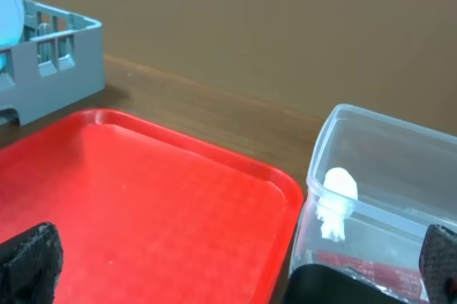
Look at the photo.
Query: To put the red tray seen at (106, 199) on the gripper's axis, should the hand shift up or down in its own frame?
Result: down
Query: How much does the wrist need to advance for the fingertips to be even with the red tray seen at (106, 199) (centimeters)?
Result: 21.8
